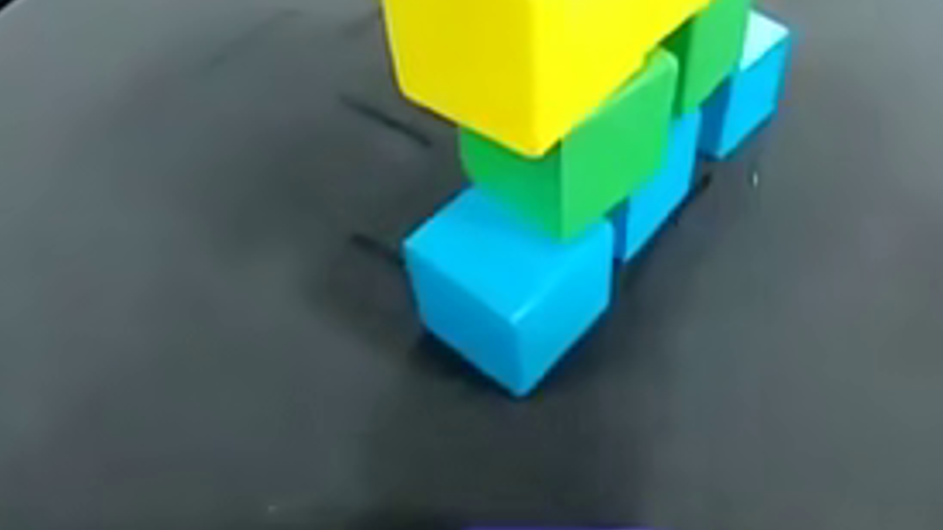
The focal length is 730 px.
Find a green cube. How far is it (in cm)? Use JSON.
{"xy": [562, 187], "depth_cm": 12.2}
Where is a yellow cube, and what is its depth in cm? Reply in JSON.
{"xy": [517, 22], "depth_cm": 9.2}
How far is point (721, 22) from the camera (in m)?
0.146
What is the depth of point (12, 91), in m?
0.222
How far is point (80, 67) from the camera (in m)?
0.227
